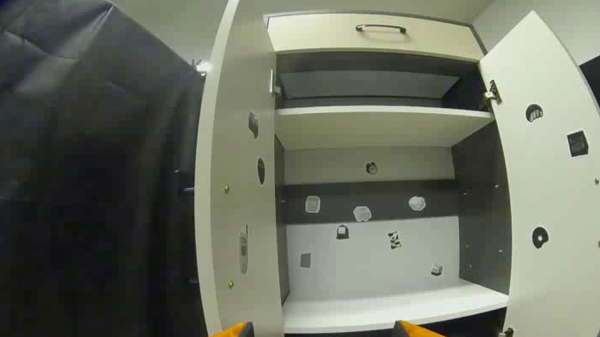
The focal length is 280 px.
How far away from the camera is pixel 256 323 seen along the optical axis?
25.1cm

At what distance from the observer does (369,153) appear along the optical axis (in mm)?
728

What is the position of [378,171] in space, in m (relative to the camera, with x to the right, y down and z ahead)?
(0.213, 0.007, 0.712)

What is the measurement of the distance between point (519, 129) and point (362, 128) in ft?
1.129

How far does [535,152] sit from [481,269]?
359 millimetres

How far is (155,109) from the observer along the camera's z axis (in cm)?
80.4

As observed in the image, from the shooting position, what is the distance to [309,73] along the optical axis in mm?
641

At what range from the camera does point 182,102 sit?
3.228 feet

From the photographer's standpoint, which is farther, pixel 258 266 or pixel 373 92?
pixel 373 92

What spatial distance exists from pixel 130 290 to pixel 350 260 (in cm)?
61.3

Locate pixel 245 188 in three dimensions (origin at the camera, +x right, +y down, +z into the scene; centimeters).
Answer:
(-6.0, 2.3, 29.2)

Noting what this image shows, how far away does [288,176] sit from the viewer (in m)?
0.732

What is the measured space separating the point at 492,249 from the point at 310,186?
49.5cm

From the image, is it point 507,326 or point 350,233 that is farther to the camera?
point 350,233

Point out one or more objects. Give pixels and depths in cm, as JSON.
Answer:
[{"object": "open shoe cabinet", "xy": [373, 313], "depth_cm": 43.8}]

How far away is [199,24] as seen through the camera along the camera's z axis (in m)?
1.340

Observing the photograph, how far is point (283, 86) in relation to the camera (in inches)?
27.75

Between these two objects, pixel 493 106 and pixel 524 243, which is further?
pixel 493 106
